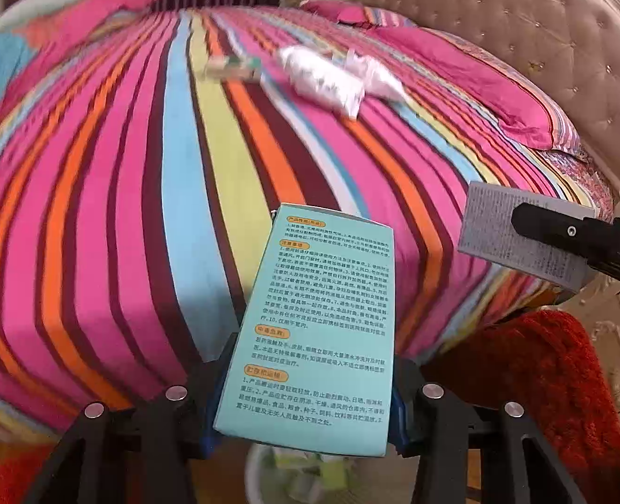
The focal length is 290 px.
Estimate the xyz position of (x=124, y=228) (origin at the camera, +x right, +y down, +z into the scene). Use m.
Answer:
(-0.117, -0.017, 0.155)

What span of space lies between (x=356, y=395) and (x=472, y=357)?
380mm

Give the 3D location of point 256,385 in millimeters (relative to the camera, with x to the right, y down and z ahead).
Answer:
(-14, 34, 68)

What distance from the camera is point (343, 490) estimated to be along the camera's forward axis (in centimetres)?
39.9

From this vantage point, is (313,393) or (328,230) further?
(328,230)

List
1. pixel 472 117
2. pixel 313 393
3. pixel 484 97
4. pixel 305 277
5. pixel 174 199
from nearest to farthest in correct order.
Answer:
pixel 313 393 < pixel 305 277 < pixel 174 199 < pixel 472 117 < pixel 484 97

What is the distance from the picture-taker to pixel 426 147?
0.907ft

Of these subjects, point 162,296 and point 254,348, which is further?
point 162,296

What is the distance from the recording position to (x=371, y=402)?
6.9 cm

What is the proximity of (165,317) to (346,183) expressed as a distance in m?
0.152

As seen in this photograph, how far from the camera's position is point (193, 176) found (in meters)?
0.186

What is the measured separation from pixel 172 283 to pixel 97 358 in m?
0.075

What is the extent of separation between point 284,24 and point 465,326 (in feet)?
2.875

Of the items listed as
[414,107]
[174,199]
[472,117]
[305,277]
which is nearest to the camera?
[305,277]

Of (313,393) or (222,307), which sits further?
(222,307)

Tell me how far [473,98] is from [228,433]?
0.724 m

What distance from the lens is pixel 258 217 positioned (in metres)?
0.178

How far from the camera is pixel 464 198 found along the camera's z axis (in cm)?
24.2

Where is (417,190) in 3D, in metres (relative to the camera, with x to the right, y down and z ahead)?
(0.089, -0.052, 0.225)

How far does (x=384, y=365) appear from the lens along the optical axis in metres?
0.076

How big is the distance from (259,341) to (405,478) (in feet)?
1.400

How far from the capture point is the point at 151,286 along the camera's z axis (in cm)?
14.3

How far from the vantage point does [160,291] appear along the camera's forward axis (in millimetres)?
144
